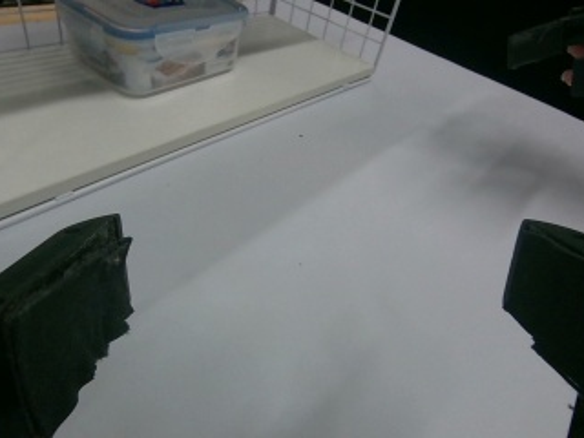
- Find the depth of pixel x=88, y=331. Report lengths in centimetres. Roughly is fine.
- 7 centimetres
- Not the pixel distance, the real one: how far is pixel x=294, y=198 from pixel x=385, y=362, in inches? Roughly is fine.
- 5 inches
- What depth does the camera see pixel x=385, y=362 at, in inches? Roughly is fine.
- 7 inches
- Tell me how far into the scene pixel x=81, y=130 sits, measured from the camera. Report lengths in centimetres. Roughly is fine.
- 24 centimetres
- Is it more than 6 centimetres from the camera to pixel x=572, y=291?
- Yes
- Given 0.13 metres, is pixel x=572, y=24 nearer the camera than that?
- No
